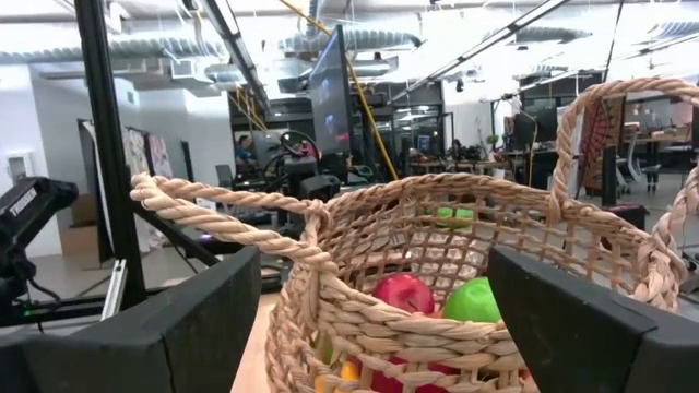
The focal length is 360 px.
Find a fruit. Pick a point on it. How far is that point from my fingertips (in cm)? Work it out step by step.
Where the fingertips would meet: at (381, 260), depth ≈ 10.9 cm
Fruit: at (401, 289), depth ≈ 42.1 cm
Forward = object depth − fingertip depth = 42.1 − 10.9 = 31.2 cm
Right of the fingertips ≈ 5.4 cm
Down from the fingertips ≈ 8.8 cm
Straight-line distance = √(forward² + right² + down²) = √(31.2² + 5.4² + 8.8²) = 32.9 cm
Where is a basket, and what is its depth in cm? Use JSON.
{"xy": [377, 234], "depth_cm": 41.6}
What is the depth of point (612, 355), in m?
0.065
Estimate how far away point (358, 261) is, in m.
0.423
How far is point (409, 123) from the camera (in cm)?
573.9
